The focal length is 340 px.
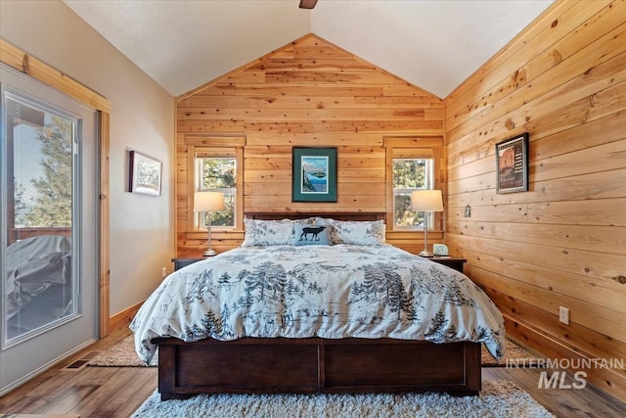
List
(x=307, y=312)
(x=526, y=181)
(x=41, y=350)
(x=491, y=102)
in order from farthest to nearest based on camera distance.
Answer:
(x=491, y=102)
(x=526, y=181)
(x=41, y=350)
(x=307, y=312)

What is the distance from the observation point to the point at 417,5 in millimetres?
3012

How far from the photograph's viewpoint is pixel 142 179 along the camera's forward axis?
3.49 m

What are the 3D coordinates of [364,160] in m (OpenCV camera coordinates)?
(0.66, -0.63, 4.35)

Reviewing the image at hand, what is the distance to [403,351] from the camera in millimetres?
1955

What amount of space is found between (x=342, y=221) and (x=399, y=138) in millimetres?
1367

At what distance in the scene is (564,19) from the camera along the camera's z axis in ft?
7.75

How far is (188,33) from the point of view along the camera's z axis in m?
3.31

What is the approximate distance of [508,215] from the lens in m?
2.98

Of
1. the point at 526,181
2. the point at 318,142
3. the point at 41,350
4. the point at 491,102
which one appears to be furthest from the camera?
the point at 318,142

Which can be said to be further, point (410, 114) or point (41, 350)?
point (410, 114)

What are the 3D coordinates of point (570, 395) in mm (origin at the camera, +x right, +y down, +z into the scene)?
(1522, 1103, 1999)

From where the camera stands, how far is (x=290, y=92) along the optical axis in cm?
434

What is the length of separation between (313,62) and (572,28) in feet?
9.14

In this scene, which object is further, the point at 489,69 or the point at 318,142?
the point at 318,142

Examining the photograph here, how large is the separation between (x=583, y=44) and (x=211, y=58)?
3.42 m

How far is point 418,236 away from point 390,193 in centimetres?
65

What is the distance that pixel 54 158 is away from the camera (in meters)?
2.42

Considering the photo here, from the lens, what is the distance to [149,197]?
3.69 metres

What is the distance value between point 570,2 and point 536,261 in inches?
72.8

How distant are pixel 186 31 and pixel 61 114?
1437 mm

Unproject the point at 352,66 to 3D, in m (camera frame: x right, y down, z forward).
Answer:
(0.51, -1.83, 4.35)

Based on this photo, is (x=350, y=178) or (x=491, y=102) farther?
(x=350, y=178)
